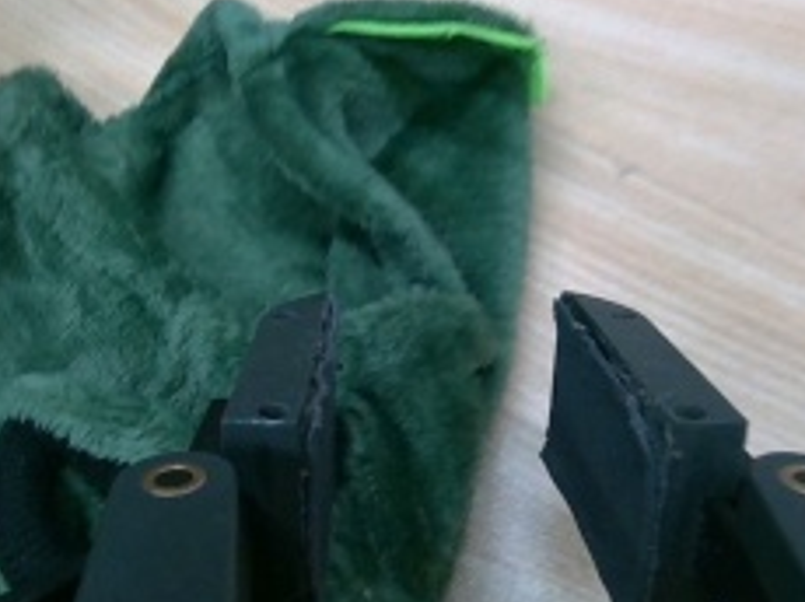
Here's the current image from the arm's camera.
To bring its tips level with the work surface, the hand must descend 31 mm.
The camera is 134 mm above the work surface.
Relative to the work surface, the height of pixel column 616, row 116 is 0 mm.
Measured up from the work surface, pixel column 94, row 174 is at 16 mm.
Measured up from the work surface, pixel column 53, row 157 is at 20 mm.
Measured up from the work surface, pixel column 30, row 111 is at 22 mm.
